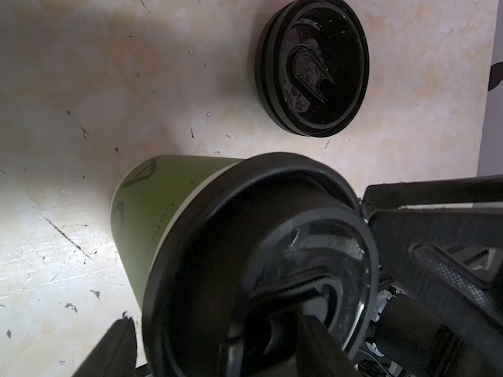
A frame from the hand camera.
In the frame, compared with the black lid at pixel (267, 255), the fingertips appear lower.
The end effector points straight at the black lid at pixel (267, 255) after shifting 1.6 centimetres right and 2.8 centimetres up.
